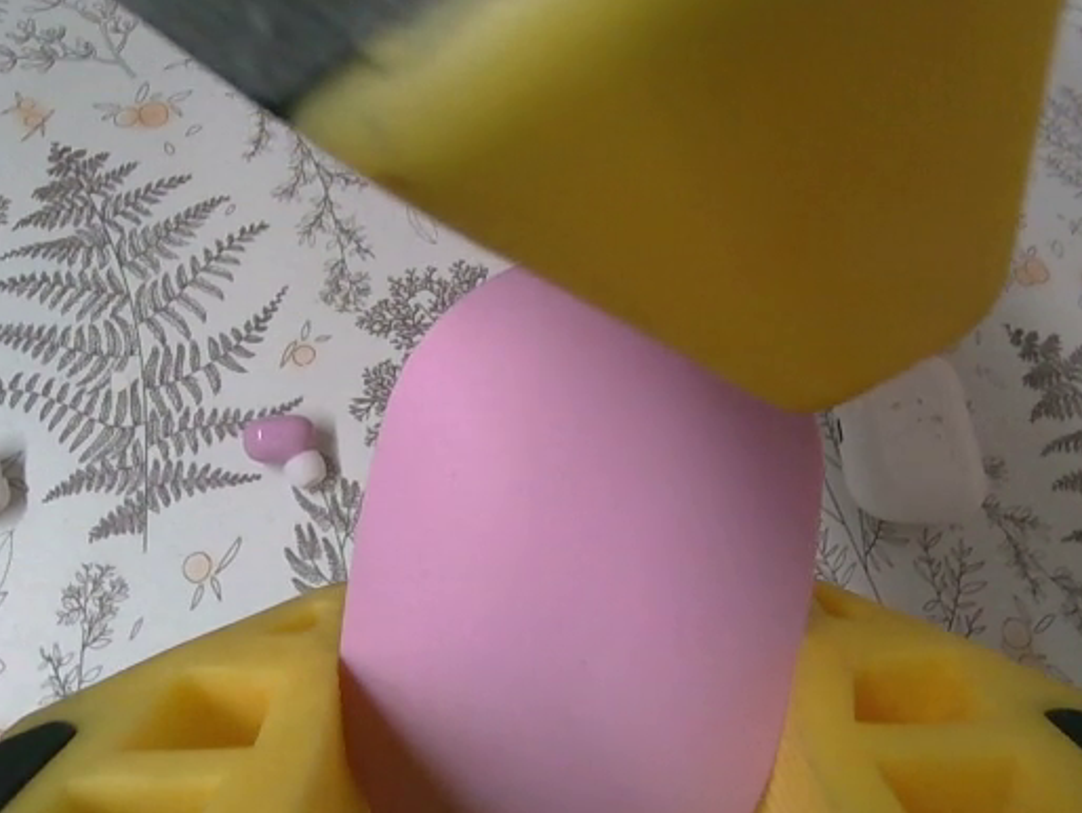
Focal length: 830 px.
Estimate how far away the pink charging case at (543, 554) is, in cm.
7.3
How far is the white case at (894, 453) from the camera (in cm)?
27.1
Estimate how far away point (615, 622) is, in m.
0.067
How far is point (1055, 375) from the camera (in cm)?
30.6
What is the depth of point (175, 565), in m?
0.236
